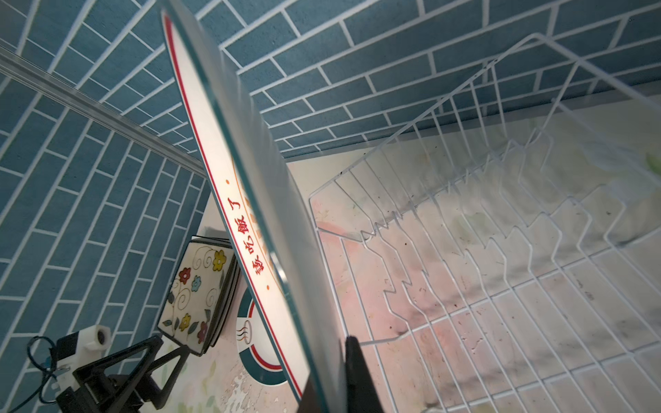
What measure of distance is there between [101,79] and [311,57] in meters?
0.466

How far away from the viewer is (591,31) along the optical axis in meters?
0.263

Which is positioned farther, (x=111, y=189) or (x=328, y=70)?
(x=111, y=189)

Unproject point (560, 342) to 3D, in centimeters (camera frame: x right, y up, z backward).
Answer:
(24.4, -12.8, -25.2)

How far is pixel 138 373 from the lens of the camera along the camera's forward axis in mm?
281

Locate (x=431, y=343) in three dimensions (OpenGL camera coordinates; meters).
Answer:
(0.128, -0.160, -0.313)

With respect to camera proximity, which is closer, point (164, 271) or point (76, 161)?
point (76, 161)

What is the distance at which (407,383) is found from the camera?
12.32 inches

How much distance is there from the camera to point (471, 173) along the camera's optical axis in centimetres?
35.7

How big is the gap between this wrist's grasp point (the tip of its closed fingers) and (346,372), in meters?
0.022

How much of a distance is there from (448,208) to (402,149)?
0.138 meters

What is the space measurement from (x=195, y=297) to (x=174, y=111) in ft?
1.344

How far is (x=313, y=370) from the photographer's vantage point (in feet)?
0.214

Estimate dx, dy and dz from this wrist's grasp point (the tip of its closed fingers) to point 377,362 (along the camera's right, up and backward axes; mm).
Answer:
(61, -149, -245)

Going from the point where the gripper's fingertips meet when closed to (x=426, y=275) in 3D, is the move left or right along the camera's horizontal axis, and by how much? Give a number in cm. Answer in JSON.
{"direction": "right", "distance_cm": 13.4}

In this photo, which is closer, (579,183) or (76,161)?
(579,183)

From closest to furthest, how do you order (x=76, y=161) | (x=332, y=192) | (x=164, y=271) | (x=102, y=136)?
(x=332, y=192)
(x=76, y=161)
(x=102, y=136)
(x=164, y=271)

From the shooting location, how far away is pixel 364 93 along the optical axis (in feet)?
1.302

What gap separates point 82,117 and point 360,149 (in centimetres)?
66.4

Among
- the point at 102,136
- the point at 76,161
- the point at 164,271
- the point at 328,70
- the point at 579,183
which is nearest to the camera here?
the point at 579,183

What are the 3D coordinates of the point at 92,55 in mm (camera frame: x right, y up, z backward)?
(-446, 276, -427)

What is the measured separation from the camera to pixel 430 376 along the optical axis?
0.977 ft

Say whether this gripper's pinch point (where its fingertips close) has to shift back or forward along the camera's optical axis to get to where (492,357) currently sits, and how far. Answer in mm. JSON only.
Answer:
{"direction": "forward", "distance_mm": 183}

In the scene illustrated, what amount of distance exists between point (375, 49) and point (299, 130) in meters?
0.244

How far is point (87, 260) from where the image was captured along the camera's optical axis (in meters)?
0.553

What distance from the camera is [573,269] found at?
0.876 ft

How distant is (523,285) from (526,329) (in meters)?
0.047
